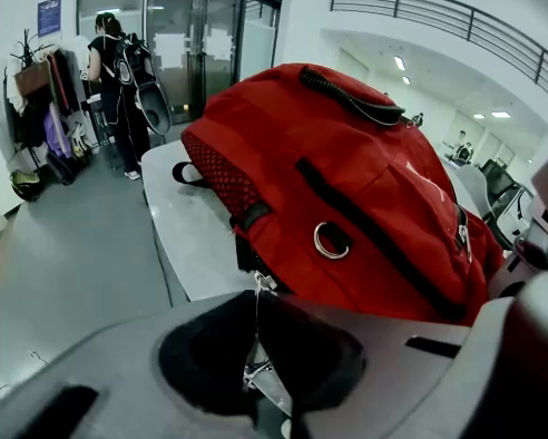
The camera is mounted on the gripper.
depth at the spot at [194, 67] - 1.91 meters
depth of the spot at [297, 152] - 0.12 meters
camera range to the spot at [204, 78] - 2.15 meters
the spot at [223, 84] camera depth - 2.45 meters
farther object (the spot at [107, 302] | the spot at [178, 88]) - the spot at [178, 88]
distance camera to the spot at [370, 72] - 4.49 meters
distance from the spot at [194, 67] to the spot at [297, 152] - 3.23 meters
